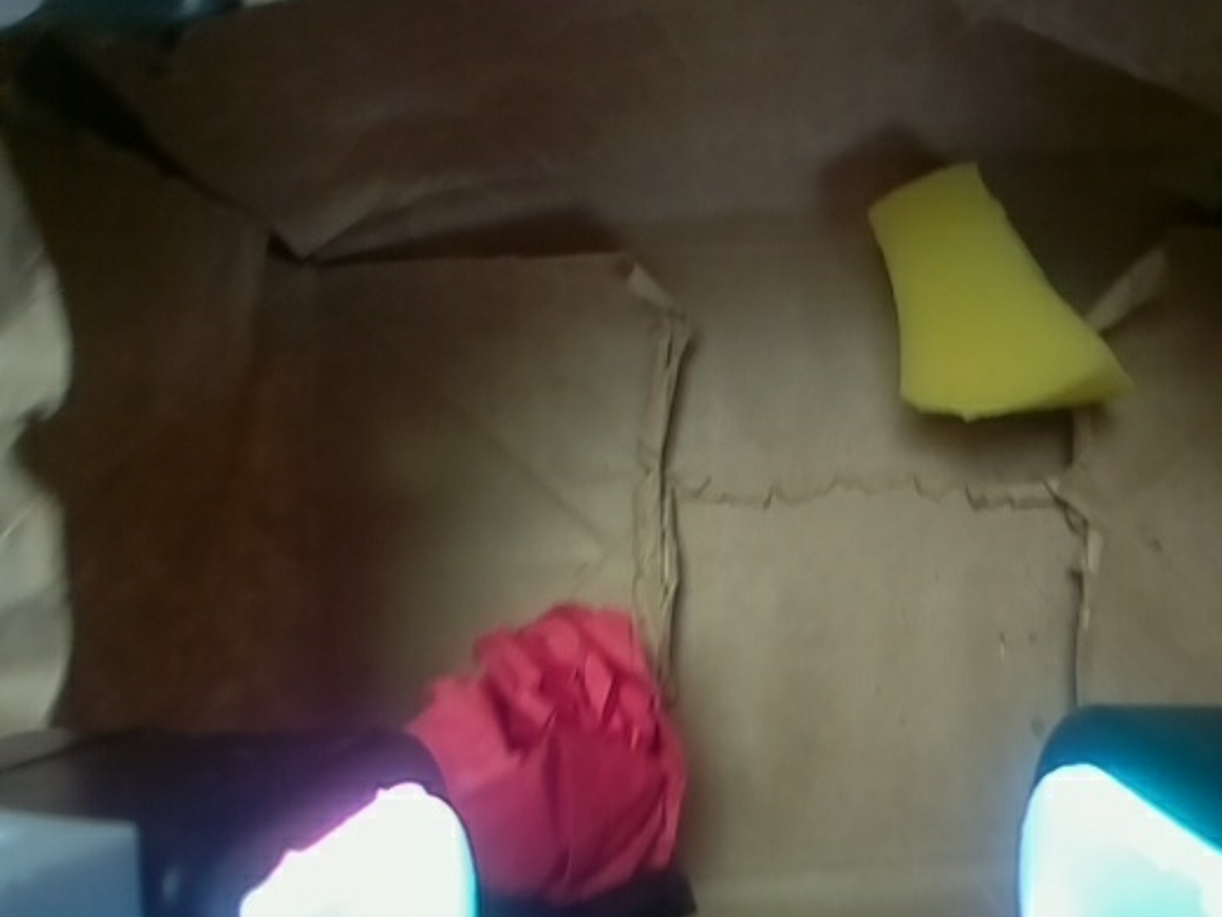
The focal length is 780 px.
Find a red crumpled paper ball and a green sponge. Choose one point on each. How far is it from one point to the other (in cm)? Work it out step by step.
Red crumpled paper ball: at (567, 746), depth ≈ 13.7 cm
Green sponge: at (981, 292), depth ≈ 16.7 cm
Difference across the image ≈ 12.2 cm
Depth difference = 16.7 - 13.7 = 3.0 cm
Straight-line distance = √(difference across the image² + depth difference²) = √(12.2² + 3.0²) = 12.6 cm
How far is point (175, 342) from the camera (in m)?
0.158
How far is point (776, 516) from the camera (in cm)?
19.6
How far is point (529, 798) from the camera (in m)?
0.131
